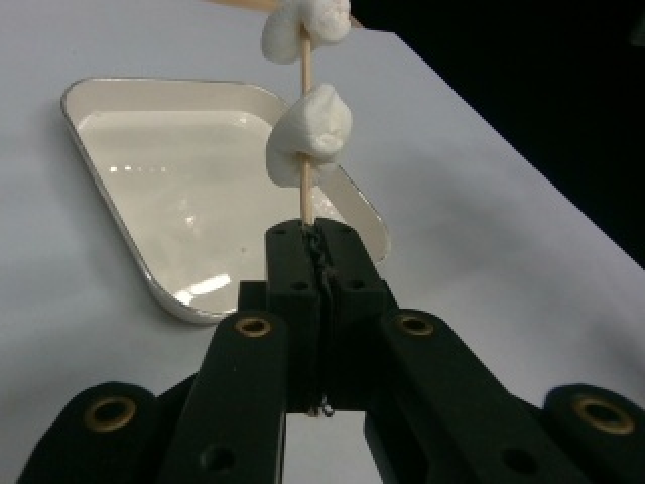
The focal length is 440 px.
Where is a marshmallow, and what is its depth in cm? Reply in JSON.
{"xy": [311, 128], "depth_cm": 13.7}
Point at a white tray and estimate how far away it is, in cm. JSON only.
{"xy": [170, 136], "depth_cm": 25.3}
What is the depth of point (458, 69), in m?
0.87
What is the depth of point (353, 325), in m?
0.08
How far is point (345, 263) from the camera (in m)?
0.09
